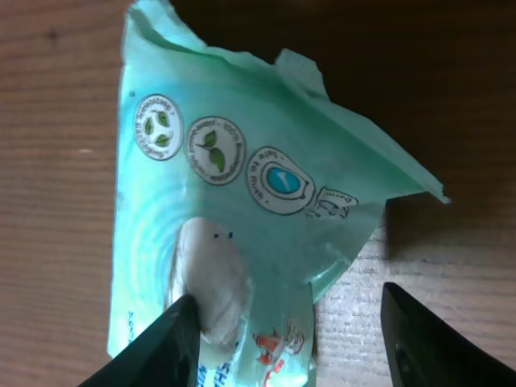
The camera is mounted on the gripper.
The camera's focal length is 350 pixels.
Calculate the tool-frame translation, excluding approach, that aligns the gripper with the bag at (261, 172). Report lengths in inches.
Left: 0.1 inches, then up: 1.7 inches.
